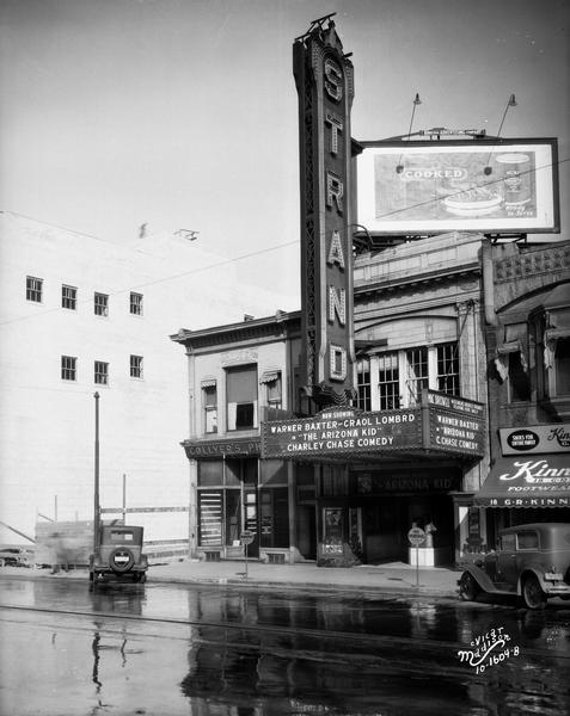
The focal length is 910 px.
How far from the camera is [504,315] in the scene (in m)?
31.5

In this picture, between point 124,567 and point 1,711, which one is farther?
point 124,567

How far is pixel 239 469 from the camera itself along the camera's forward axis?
40938 millimetres

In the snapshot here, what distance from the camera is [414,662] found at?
560 inches

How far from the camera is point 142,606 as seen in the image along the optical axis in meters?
23.7

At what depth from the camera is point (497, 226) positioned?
123ft

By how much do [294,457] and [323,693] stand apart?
20.9 meters

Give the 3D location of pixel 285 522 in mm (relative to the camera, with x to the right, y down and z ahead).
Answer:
(0, 6953, 38375)

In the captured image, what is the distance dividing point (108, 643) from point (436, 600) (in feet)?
33.2

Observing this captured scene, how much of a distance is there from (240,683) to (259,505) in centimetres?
2648

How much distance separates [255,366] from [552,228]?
1394cm

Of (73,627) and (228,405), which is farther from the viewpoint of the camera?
(228,405)

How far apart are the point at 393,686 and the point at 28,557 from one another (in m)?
35.9

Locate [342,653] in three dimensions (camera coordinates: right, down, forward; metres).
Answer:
(0.97, 5.00, 15.33)

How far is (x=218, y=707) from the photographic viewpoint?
37.9ft

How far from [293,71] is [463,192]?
8866 mm

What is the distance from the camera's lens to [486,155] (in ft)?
126

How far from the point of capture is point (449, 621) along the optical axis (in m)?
19.4

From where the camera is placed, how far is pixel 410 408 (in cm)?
2944

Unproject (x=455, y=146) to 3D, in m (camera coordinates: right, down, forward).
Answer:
(7.28, -9.03, 38.62)

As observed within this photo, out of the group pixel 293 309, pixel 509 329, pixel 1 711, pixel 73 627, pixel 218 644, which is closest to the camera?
pixel 1 711

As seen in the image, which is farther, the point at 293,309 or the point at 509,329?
the point at 293,309

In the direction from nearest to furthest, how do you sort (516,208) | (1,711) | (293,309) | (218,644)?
(1,711) → (218,644) → (516,208) → (293,309)
